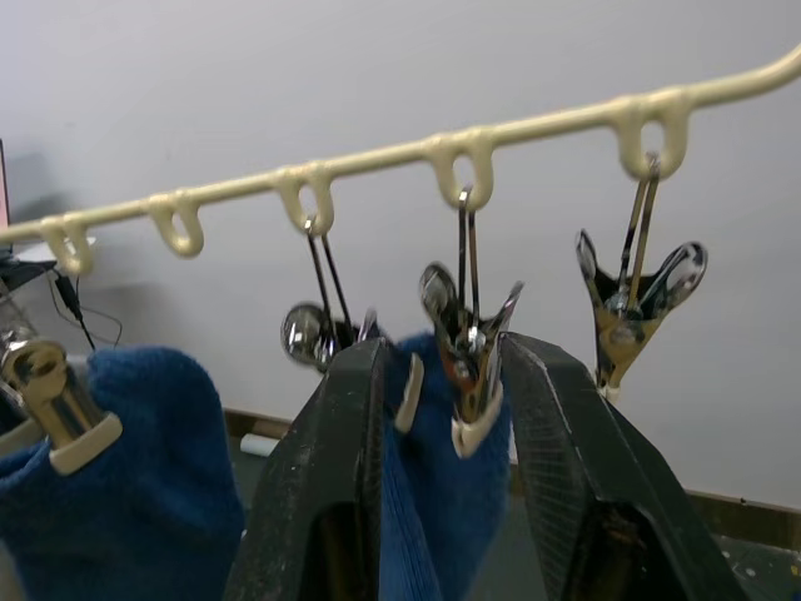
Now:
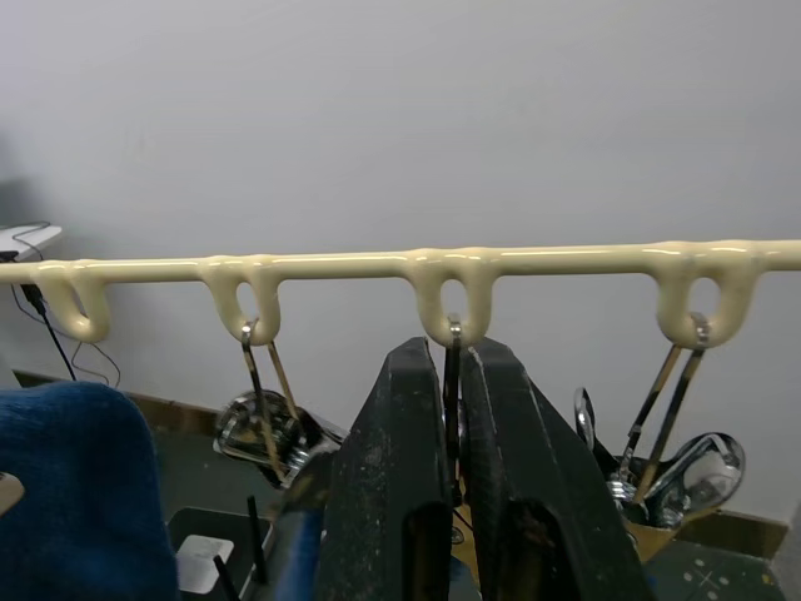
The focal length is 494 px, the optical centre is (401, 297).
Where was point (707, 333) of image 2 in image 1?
moved
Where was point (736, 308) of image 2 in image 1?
moved
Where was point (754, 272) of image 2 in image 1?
moved
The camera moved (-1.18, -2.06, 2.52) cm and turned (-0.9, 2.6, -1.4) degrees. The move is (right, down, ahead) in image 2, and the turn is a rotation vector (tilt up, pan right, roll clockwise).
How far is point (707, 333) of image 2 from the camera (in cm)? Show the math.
In image 1: it moved, so can't triangulate
Estimated depth ≈ 10.2 cm
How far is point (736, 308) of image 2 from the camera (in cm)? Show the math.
In image 1: it moved, so can't triangulate
Estimated depth ≈ 9.8 cm
